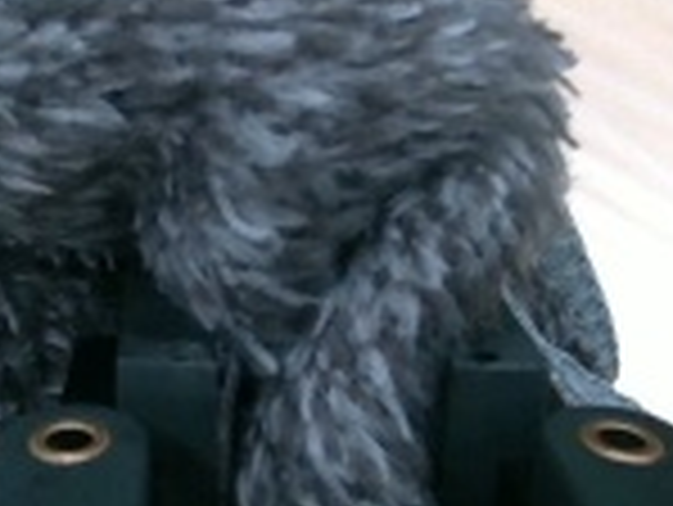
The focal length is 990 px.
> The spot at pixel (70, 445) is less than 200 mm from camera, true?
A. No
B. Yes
B.
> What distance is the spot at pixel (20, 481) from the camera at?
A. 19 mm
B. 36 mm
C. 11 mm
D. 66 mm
D.
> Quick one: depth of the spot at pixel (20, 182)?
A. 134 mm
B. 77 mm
B.
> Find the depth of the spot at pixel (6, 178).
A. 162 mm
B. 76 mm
B.
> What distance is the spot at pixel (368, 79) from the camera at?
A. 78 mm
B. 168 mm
A.
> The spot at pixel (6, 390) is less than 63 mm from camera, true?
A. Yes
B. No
B.
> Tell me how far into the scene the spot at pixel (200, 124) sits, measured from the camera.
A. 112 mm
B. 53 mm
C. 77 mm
C.
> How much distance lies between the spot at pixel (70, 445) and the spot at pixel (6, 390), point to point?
19 mm
